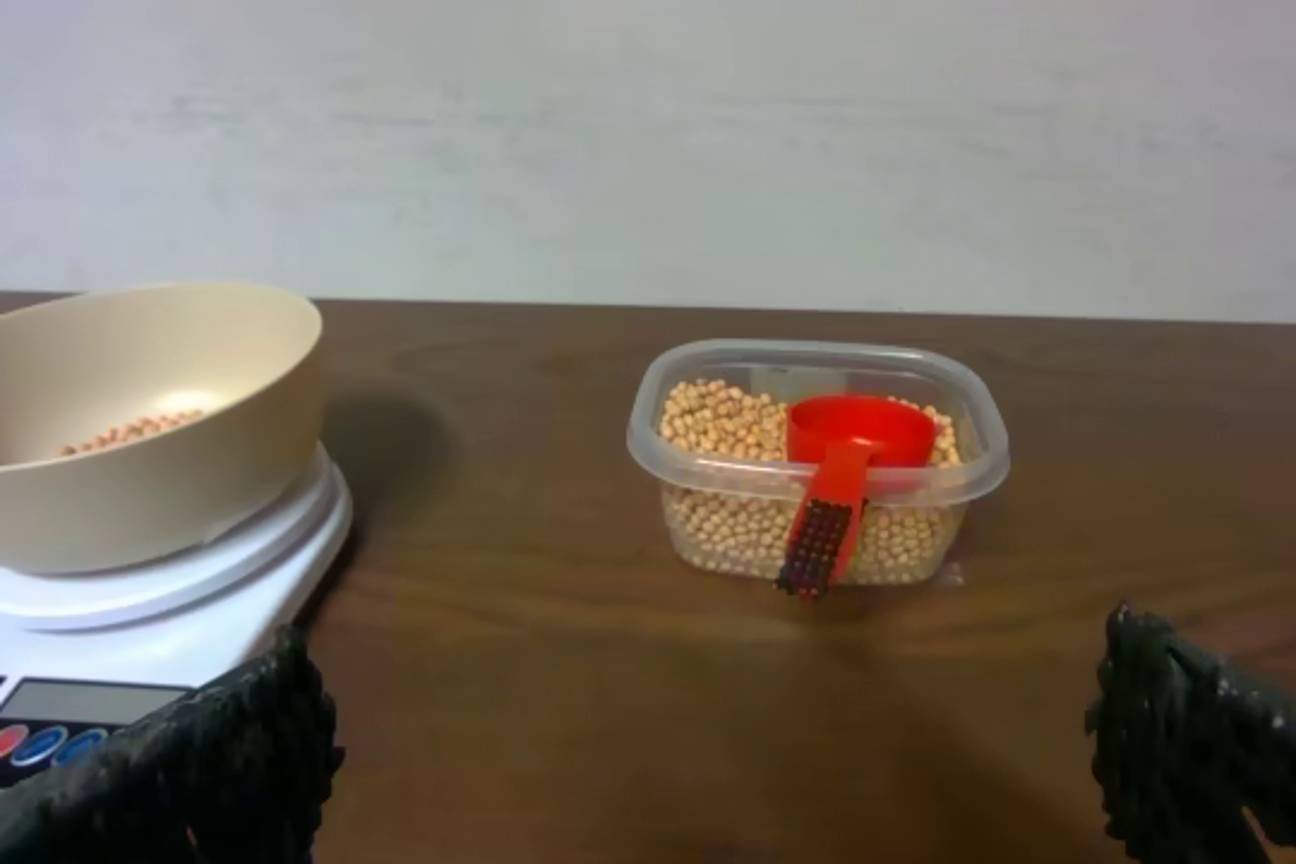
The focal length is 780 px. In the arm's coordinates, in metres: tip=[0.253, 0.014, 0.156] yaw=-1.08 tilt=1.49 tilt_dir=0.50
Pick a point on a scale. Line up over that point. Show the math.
Scale: pixel (75, 649)
Where the gripper would land: below the picture
Error right in the picture ≈ -0.234 m
Error up in the picture ≈ 0.142 m
Picture right, in the arm's axes = (cos(yaw), sin(yaw)) = (cos(-1.08), sin(-1.08)) = (0.471, -0.882)
Picture up, in the arm's axes = (-sin(yaw), cos(yaw)) = (0.882, 0.471)
Move = error right × picture right + error up × picture up = -0.234 × (0.471, -0.882) + 0.142 × (0.882, 0.471) = (0.015, 0.273) m
Goal = tip + move = (0.253, 0.014) + (0.015, 0.273) = (0.268, 0.287) m
Length of the move = √(0.015² + 0.273²) = 0.273 m
Lined up to begin with (within 0.02 m)? 0.273 ≥ 0.02, so no
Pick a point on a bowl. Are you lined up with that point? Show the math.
Bowl: pixel (92, 361)
Where the gripper would land: below the picture
Error right in the picture ≈ -0.289 m
Error up in the picture ≈ 0.264 m
Picture right, in the arm's axes = (cos(yaw), sin(yaw)) = (cos(-1.08), sin(-1.08)) = (0.471, -0.882)
Picture up, in the arm's axes = (-sin(yaw), cos(yaw)) = (0.882, 0.471)
Move = error right × picture right + error up × picture up = -0.289 × (0.471, -0.882) + 0.264 × (0.882, 0.471) = (0.097, 0.379) m
Goal = tip + move = (0.253, 0.014) + (0.097, 0.379) = (0.350, 0.393) m
Length of the move = √(0.097² + 0.379²) = 0.391 m
Lined up (within 0.02 m)? 0.391 ≥ 0.02, so no
